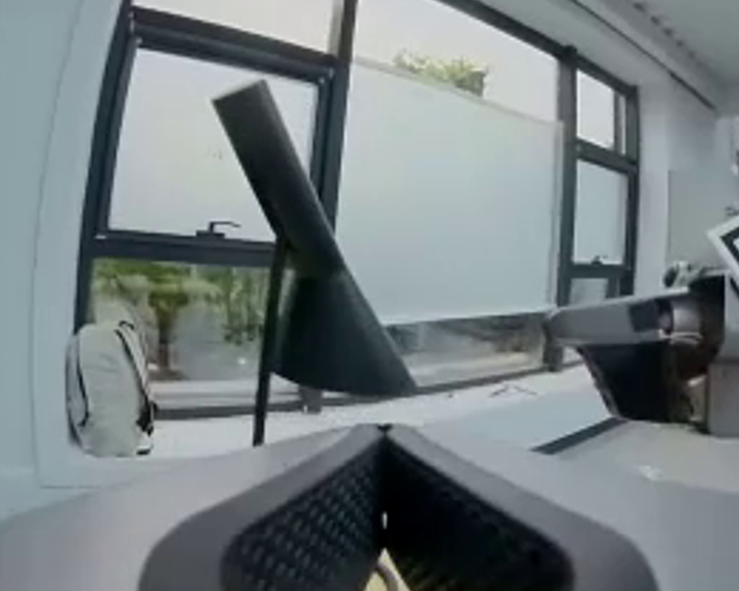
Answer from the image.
Along the optical axis, the spot at pixel x=549, y=234 is offset behind the spot at pixel x=410, y=211 by 1.8 ft.
Between the spot at pixel x=504, y=390 and the spot at pixel x=61, y=166, the greater distance from the camera belongs to the spot at pixel x=504, y=390.
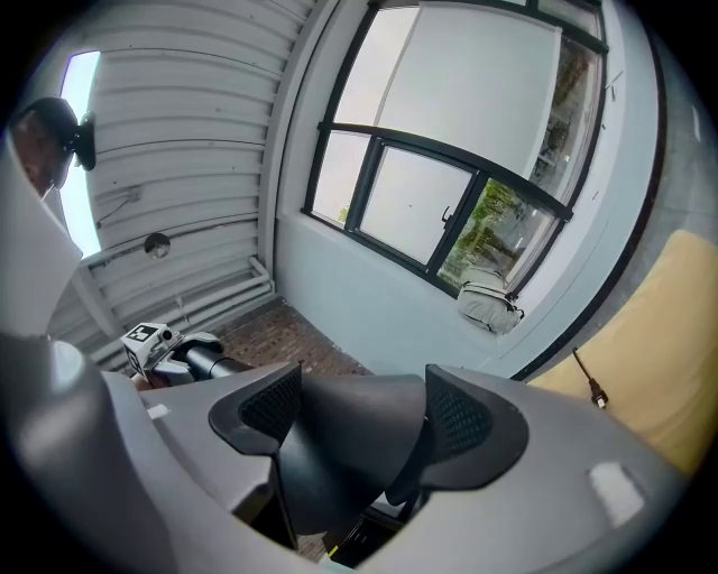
Along the optical axis, the spot at pixel x=298, y=315 is offset behind the spot at pixel x=334, y=246 by 2.2 ft.
Between the spot at pixel x=309, y=343 and the spot at pixel x=393, y=271, the greater distance from the camera belongs to the spot at pixel x=309, y=343.
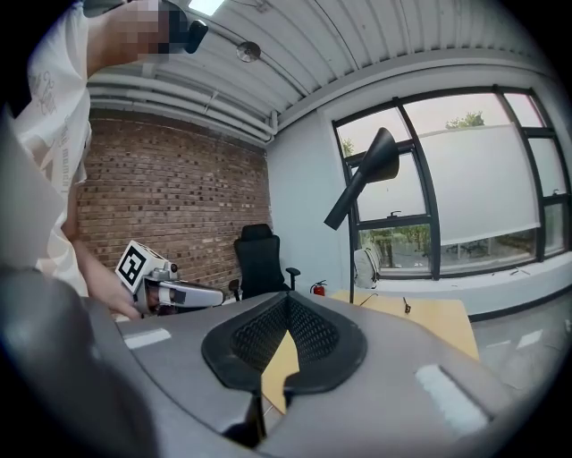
Along the optical axis, the spot at pixel x=234, y=158 is offset behind the spot at pixel x=186, y=279 by 1.8 ft.
Between the spot at pixel x=231, y=164 and the spot at pixel x=261, y=283, the greater distance from the camera belongs to the spot at pixel x=231, y=164.
